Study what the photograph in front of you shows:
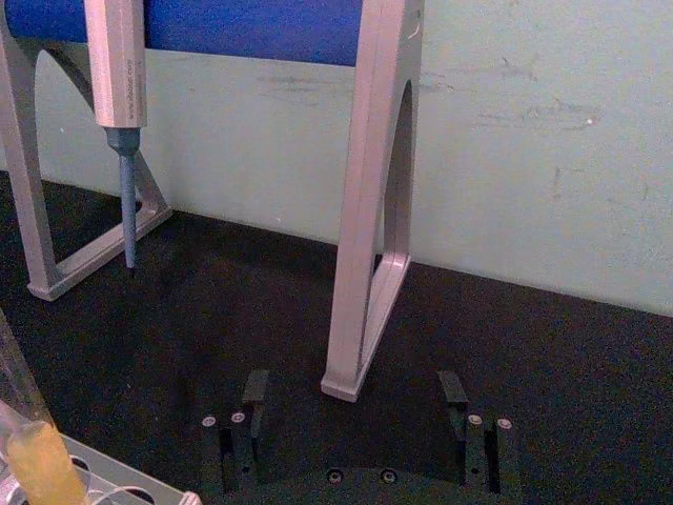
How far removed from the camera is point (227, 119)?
0.410 metres

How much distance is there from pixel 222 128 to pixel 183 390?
0.843 feet

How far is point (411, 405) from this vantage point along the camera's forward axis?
282mm

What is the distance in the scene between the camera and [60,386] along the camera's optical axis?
0.957ft

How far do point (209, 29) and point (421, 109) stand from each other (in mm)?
175

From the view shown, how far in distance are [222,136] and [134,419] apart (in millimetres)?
275

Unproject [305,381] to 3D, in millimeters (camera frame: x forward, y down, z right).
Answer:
(297, 92, -21)

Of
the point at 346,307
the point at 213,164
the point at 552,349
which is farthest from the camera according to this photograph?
the point at 213,164

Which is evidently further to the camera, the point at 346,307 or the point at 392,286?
the point at 392,286

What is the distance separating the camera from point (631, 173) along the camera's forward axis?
309 millimetres

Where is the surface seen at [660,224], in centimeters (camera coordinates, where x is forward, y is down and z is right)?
(32.1, -2.2, 25.6)

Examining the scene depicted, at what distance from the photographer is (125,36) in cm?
23.1

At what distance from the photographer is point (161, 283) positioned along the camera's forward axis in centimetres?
38.4

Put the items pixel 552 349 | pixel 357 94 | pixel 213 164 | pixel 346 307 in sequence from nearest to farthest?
pixel 357 94
pixel 346 307
pixel 552 349
pixel 213 164

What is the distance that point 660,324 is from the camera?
34.3cm

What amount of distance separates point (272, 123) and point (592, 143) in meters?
0.270

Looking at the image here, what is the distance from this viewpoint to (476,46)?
30.0 cm

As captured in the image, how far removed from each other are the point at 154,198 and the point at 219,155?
9.1 cm

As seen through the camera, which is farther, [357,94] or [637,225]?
[637,225]

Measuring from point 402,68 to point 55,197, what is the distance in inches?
19.35

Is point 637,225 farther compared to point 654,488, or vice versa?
point 637,225

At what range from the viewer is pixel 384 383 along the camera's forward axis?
0.296m

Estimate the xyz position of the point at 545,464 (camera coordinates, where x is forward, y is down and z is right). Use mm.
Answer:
(248, 128, 128)
